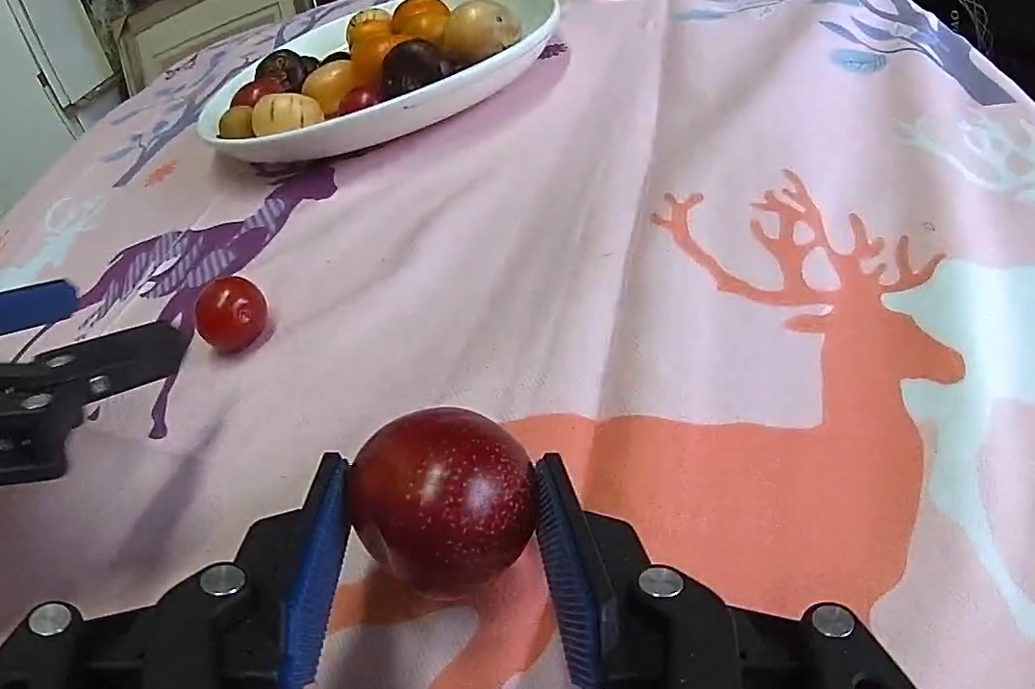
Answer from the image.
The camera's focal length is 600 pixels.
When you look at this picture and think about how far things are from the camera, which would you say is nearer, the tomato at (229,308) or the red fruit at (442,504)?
red fruit
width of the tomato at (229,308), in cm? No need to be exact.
3
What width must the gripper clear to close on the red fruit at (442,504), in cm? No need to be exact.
4
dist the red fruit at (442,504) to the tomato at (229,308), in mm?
148
